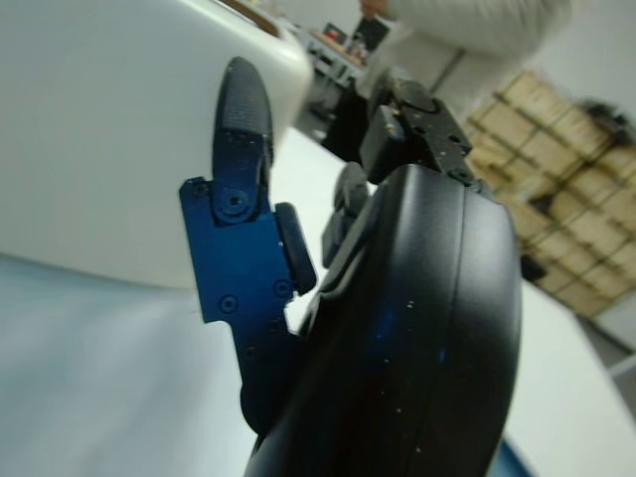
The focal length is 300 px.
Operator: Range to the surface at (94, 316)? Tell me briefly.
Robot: The z-distance from the camera to the surface at (94, 316) is 7.2 in.
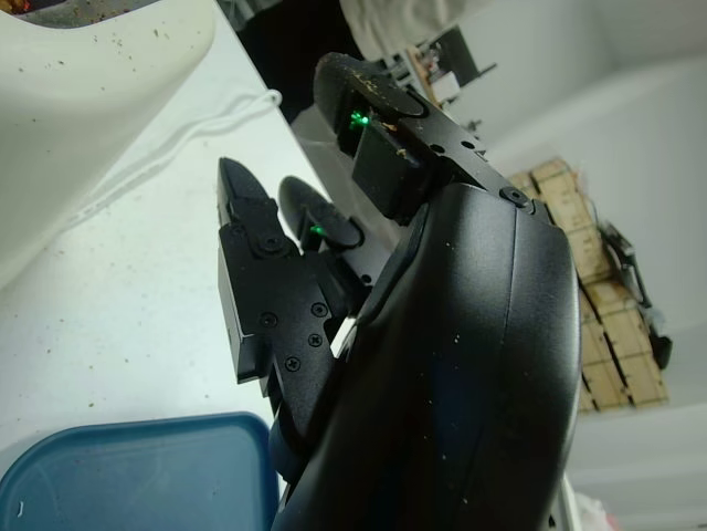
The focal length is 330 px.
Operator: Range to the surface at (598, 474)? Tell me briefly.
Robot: The z-distance from the camera to the surface at (598, 474) is 106.0 in.
